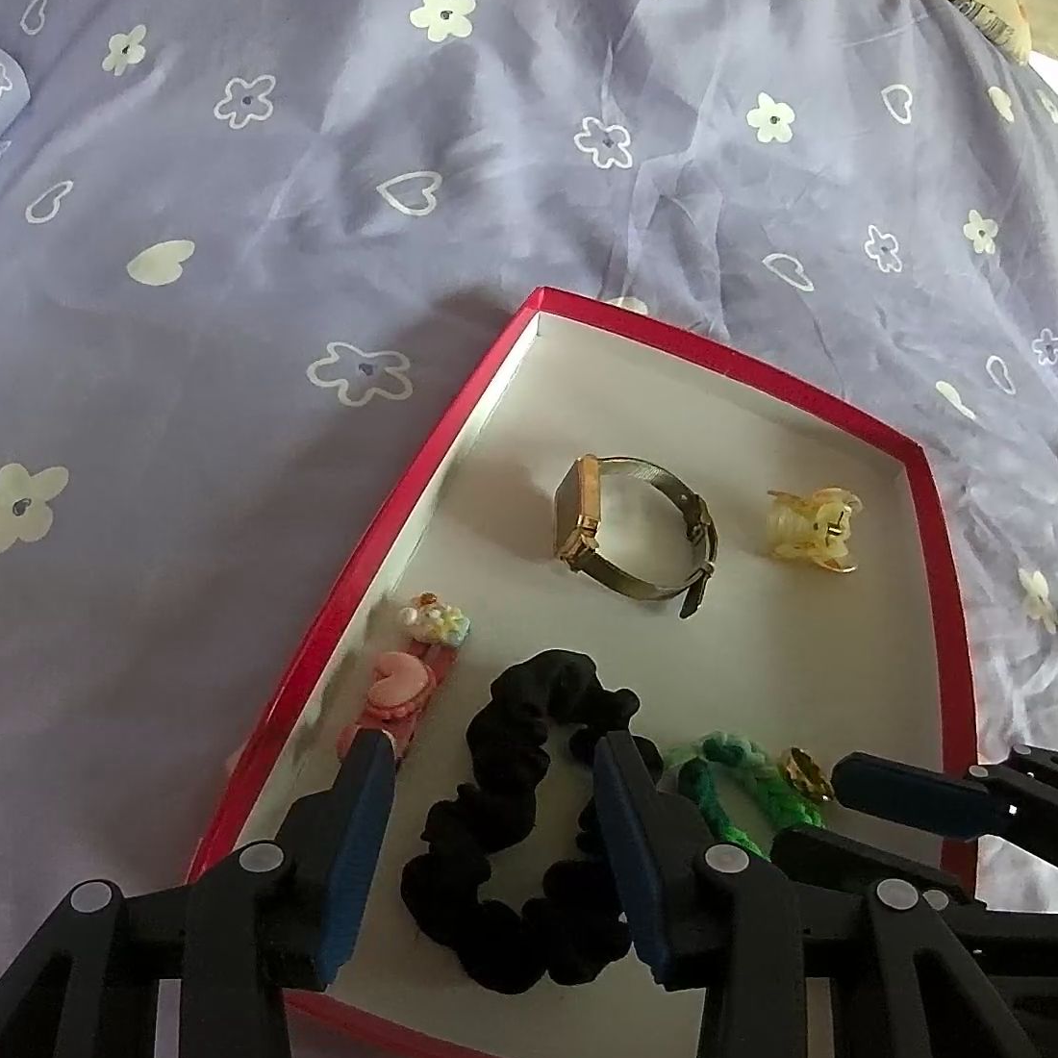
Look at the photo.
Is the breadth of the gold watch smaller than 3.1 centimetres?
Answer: No
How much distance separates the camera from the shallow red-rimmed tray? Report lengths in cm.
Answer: 16.5
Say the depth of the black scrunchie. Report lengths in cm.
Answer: 15.0
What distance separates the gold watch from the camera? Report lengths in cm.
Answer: 18.5
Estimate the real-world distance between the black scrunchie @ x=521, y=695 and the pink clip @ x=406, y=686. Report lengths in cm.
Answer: 3.1
